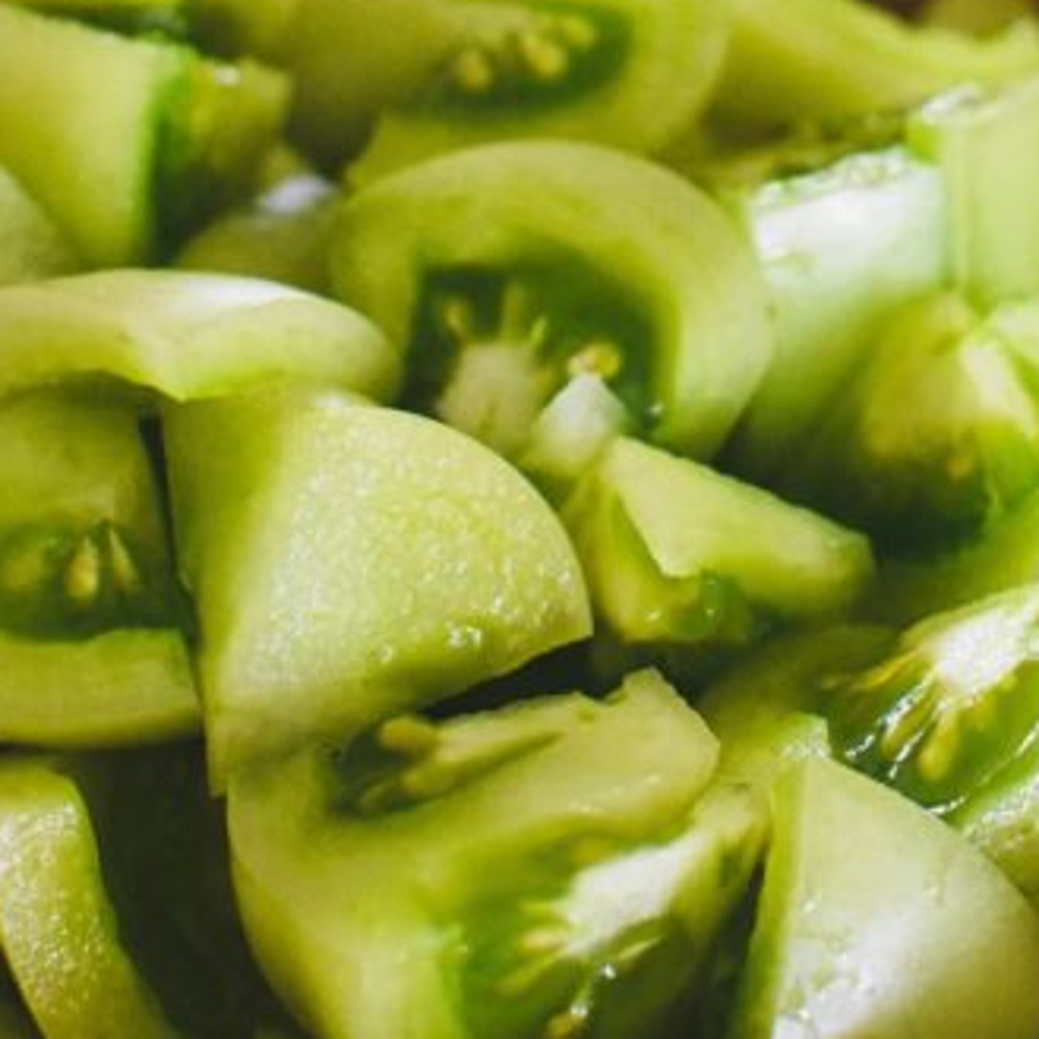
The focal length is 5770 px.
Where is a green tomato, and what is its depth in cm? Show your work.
Pixel: (497, 914)
Edges: (282, 996), (750, 810)
Span in pixels = √((750 - 282)² + (996 - 810)²) = 504 px
Physical span ≈ 4.7 cm
Depth = focal length · physical span / span in pixels = 5770 · 4.7 / 504 = 53.8 cm
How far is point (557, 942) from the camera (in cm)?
53.7
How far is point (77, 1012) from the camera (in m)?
0.554
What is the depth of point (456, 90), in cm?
64.4
